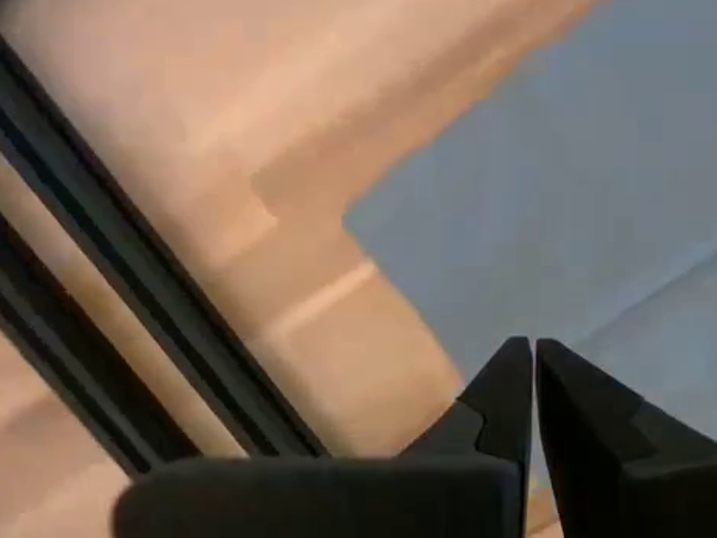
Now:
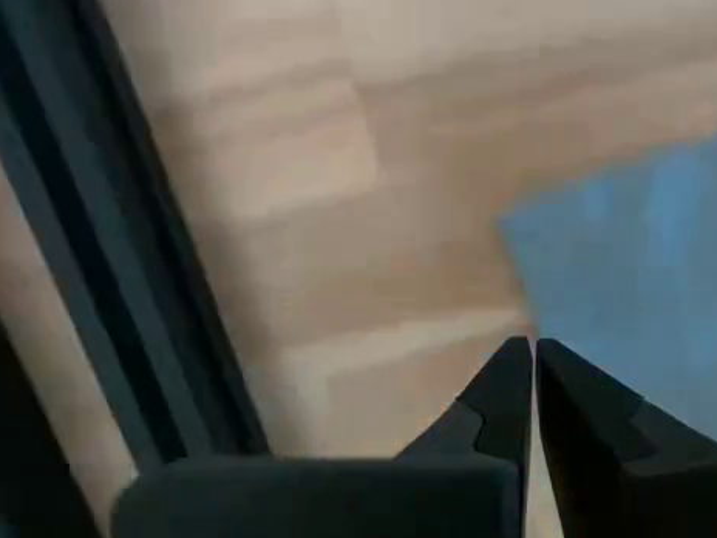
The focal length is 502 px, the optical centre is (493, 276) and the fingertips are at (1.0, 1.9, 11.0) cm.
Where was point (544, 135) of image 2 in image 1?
[356, 163]
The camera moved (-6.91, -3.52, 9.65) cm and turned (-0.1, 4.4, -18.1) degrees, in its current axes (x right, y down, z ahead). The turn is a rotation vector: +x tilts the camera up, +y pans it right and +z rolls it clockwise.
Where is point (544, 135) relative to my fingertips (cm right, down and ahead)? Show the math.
In image 1: (356, 163)
Lens distortion: small
Corrected for the turn = (356, 163) rotated by (0.1, -4.4, 18.1) degrees = (358, 116)
Disparity in x = 358 − 544 = -186 px
Pixels from centre = 358 − 493 = -135 px
Depth = (focal length × move right − pixels from centre × move ahead) / disparity = (502 × (-6.91) − (-135) × 9.65) / (-186) = (-3468.82 − (-1302.75)) / (-186) = -2166.07 / (-186) = 11.6 cm
Right of the camera = (x − centre x) × depth / focal length = (544 − 493) × 11.6 / 502 = 1.2 cm
Down from the camera = (y − centre y) × depth / focal length = (135 − 276) × 11.6 / 502 = -3.3 cm
From the fingertips = (right, down, depth) − fingertips = (1.2, -3.3, 11.6) − (1.0, 1.9, 11.0) = (0.2, -5.2, 0.6) cm
Is that point where the fingertips would close? no
